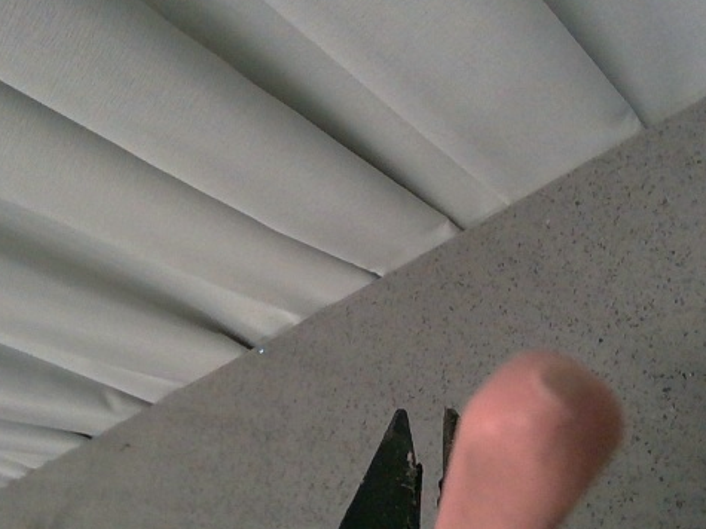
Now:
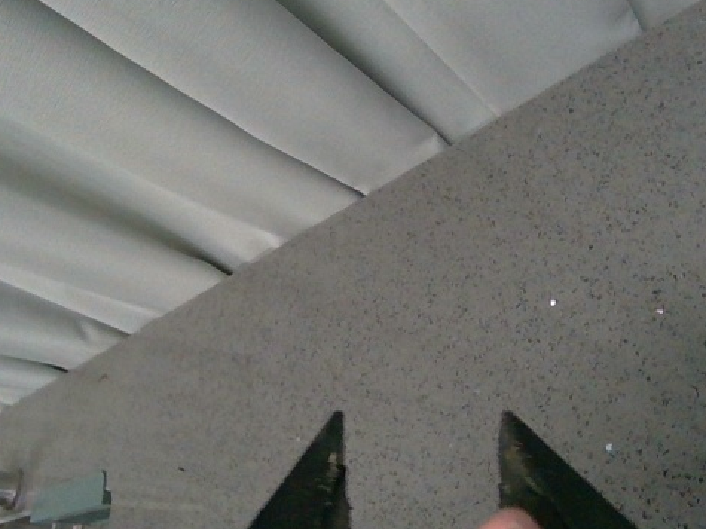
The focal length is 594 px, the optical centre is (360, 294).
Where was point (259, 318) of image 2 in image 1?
[278, 395]
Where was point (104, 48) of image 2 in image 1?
[132, 155]
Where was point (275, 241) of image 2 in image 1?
[294, 318]
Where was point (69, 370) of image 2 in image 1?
[93, 437]
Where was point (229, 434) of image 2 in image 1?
[248, 512]
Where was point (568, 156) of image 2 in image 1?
[576, 248]
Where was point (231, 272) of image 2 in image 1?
[251, 346]
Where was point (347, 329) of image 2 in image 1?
[363, 410]
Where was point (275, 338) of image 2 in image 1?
[294, 415]
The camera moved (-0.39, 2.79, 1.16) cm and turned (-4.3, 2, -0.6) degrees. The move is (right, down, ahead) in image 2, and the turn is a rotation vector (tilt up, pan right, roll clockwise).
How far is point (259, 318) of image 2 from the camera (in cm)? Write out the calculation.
Match in image 1: (278, 395)
Lens distortion: small
Corrected for the turn = (278, 395) rotated by (4.3, -2, 0.6) degrees = (257, 349)
Parallax in y = 349 - 318 = 31 px
Pixels from centre = 349 - 294 = 55 px
Depth = (focal length · move down - pixels from centre · move ahead) / parallax = (594 · 2.79 - 55 · 1.16) / 31 = (1657.26 - 63.8) / 31 = 1593.46 / 31 = 51.4 cm
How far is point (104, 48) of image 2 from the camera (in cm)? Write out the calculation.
Match in image 1: (132, 155)
Lens distortion: small
Corrected for the turn = (132, 155) rotated by (4.3, -2, 0.6) degrees = (105, 102)
Parallax in y = 102 - 48 = 54 px
Pixels from centre = 102 - 294 = -192 px
Depth = (focal length · move down - pixels from centre · move ahead) / parallax = (594 · 2.79 - (-192) · 1.16) / 54 = (1657.26 - (-222.72)) / 54 = 1879.98 / 54 = 34.8 cm
